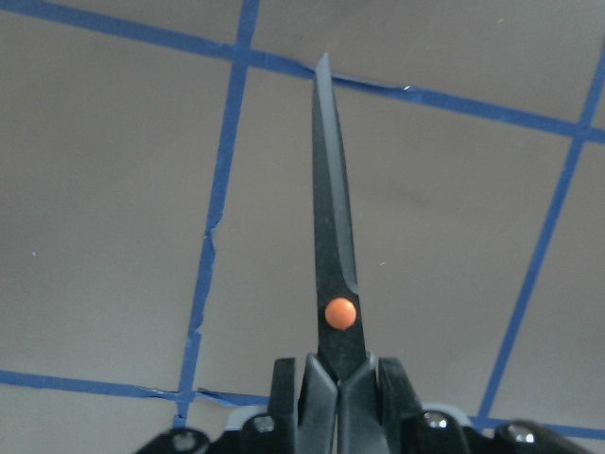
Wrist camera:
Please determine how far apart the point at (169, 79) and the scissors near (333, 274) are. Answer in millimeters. 186 millimetres.
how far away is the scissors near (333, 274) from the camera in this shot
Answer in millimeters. 145 millimetres.
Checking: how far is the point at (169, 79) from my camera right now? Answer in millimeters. 268 millimetres.
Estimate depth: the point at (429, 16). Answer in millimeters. 276 millimetres.
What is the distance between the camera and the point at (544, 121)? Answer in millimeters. 301 millimetres.
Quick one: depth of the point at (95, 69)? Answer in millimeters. 262 millimetres.
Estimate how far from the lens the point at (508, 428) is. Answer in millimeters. 109 millimetres.
